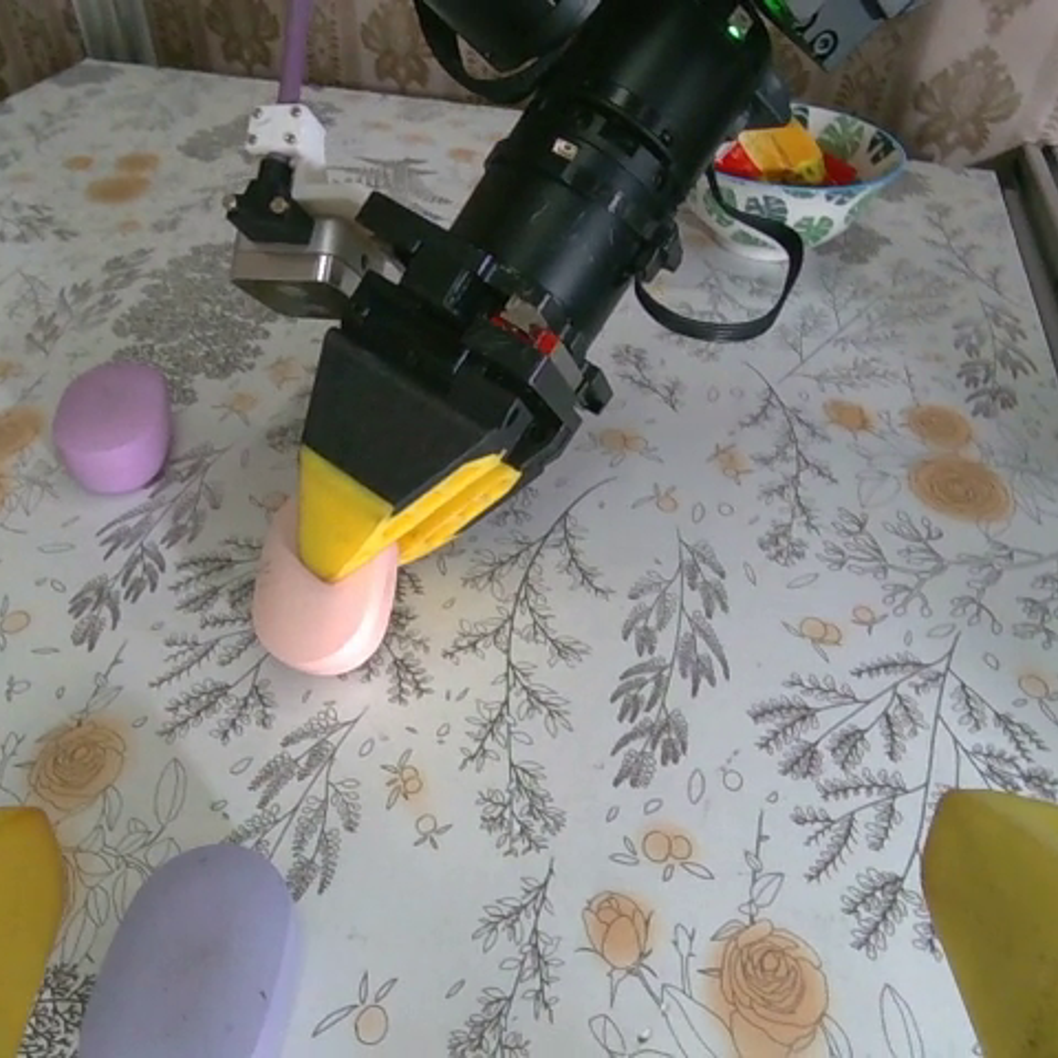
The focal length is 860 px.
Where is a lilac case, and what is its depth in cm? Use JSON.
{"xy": [199, 970], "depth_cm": 18.7}
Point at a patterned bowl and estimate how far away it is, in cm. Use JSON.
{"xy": [816, 210], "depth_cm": 42.5}
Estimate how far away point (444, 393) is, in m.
0.239
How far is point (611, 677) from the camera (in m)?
0.277
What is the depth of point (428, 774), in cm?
25.1
